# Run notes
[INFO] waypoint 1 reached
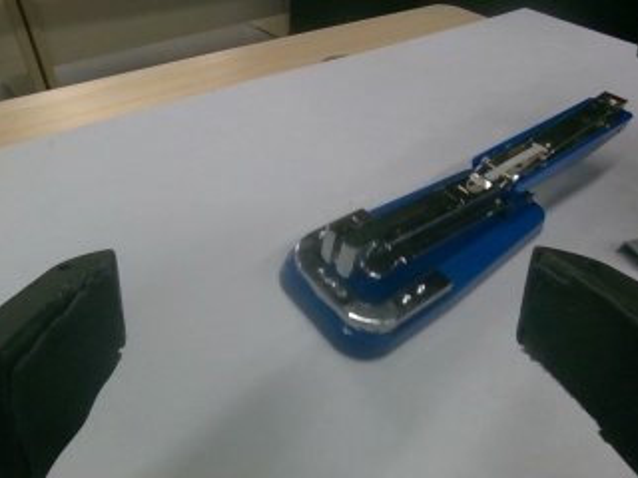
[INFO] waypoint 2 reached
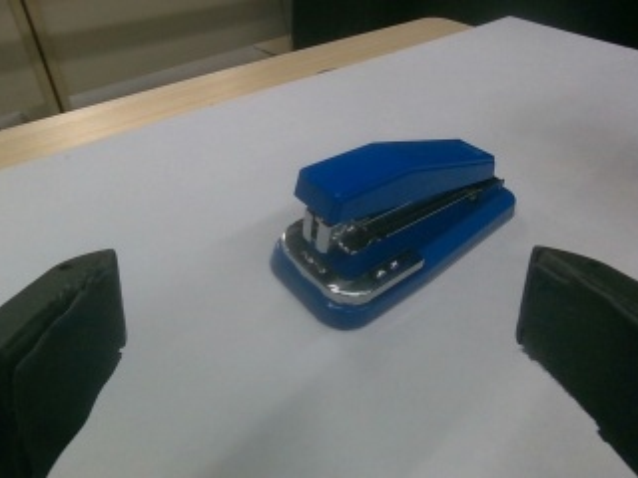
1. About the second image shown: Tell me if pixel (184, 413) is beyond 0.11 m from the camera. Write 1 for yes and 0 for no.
1
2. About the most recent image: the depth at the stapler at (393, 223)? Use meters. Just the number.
0.194
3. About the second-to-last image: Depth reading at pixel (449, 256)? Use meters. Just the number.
0.190
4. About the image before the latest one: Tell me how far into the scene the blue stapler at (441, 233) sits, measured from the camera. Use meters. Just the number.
0.181
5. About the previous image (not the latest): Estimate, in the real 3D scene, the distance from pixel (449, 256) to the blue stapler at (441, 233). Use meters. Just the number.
0.014
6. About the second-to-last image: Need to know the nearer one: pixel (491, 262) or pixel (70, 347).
pixel (70, 347)
